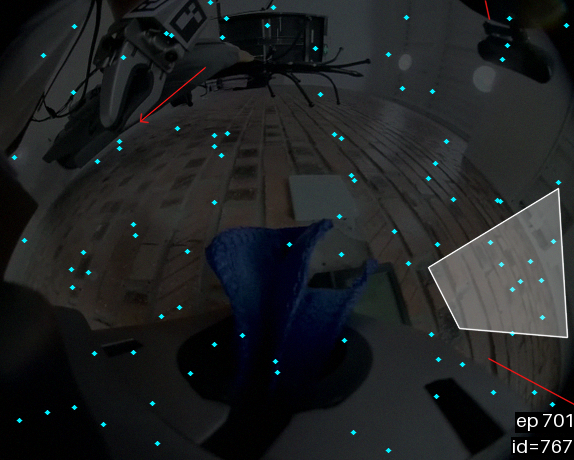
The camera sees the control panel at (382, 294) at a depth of 12 cm.
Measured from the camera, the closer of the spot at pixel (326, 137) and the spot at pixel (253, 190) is the spot at pixel (253, 190).
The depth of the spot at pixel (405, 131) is 52 cm.
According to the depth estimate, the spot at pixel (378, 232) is 18 cm from the camera.
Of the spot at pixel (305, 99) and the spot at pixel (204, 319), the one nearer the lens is the spot at pixel (204, 319).
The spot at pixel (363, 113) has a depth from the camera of 66 cm.
